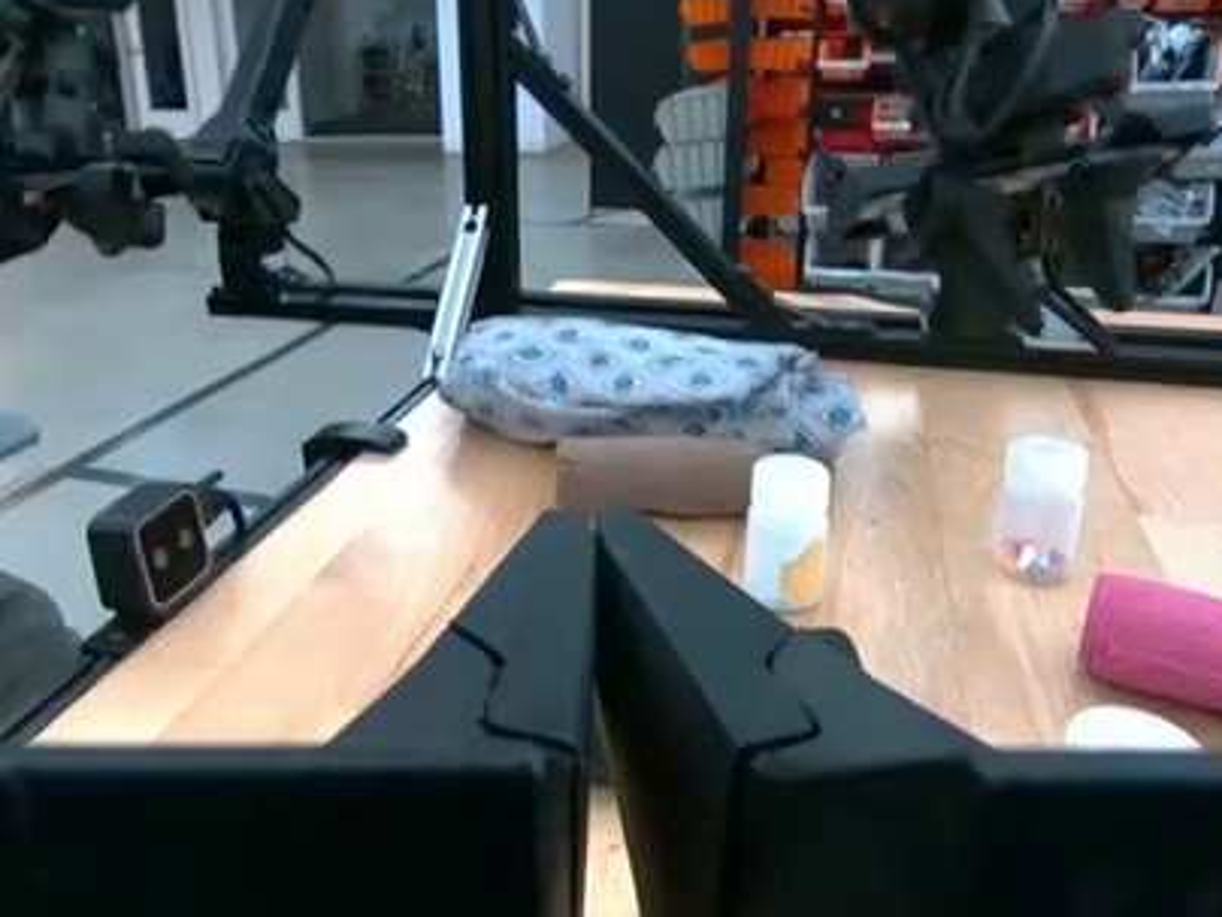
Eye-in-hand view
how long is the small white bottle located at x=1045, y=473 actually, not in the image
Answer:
Approx. 66 millimetres.
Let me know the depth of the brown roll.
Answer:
Approx. 498 millimetres.
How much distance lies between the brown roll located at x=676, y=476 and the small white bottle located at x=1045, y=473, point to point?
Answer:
Approx. 166 millimetres.
